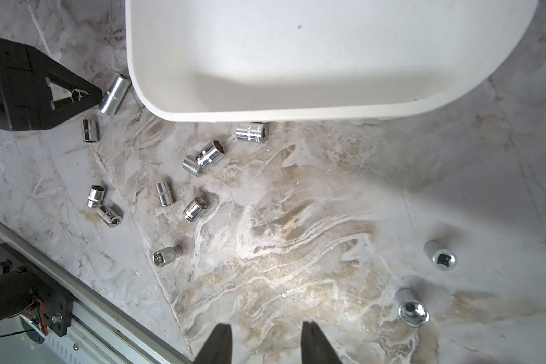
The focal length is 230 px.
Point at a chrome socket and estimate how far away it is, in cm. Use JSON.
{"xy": [198, 205], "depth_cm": 23.5}
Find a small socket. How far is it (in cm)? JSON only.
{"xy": [111, 218], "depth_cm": 28.6}
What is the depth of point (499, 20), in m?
0.110
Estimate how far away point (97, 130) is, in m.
0.297
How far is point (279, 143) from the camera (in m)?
0.212
